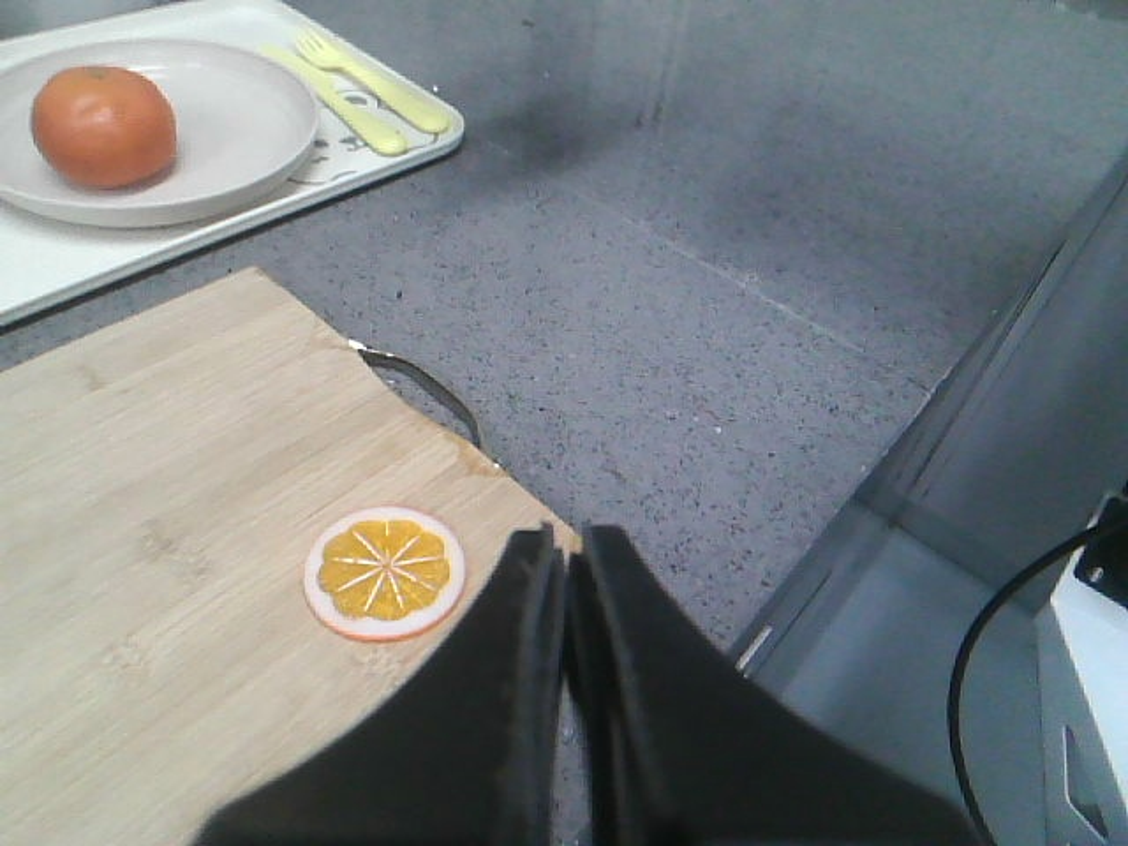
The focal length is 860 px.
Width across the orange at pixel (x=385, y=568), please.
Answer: 5.7 centimetres
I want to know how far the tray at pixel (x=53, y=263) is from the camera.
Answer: 44.4 centimetres
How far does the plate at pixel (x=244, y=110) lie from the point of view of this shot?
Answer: 56.8 centimetres
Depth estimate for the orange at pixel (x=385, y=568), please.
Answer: 32.0 centimetres
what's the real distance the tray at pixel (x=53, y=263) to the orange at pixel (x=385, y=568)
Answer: 26.4 centimetres
